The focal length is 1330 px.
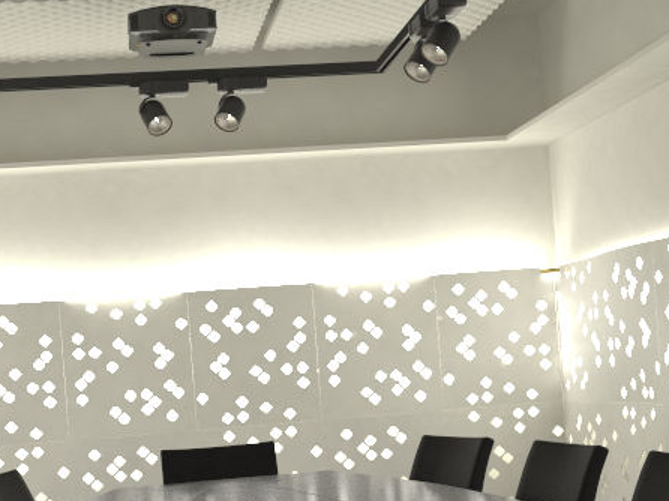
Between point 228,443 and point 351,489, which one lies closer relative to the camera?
point 351,489

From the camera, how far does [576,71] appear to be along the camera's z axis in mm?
6307

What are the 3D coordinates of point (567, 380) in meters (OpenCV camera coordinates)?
(1.12, 0.62, 6.39)

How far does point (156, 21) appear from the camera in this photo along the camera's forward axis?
4966mm

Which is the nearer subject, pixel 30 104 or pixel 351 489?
pixel 351 489

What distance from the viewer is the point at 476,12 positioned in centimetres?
594

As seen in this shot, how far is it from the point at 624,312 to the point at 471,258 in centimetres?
113

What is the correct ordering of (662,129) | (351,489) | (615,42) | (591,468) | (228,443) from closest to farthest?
1. (591,468)
2. (351,489)
3. (662,129)
4. (615,42)
5. (228,443)

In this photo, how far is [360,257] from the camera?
6.53 metres

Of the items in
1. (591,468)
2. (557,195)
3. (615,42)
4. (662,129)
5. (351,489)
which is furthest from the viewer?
(557,195)

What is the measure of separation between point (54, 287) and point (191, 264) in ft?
2.16

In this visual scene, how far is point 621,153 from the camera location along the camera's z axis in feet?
19.1

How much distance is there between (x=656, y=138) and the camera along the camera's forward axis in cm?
546

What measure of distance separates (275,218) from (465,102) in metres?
1.11

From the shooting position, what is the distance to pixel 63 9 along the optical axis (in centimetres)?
533

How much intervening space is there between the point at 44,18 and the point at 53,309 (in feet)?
4.60

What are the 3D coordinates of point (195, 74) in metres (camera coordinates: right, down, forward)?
(-0.50, -0.63, 4.81)

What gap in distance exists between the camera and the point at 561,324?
6460 mm

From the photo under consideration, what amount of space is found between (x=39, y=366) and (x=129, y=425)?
53cm

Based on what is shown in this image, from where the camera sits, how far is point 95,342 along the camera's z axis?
6.15 meters

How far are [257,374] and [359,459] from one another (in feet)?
2.11

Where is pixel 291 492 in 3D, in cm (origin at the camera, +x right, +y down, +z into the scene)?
(-12, 69, 377)
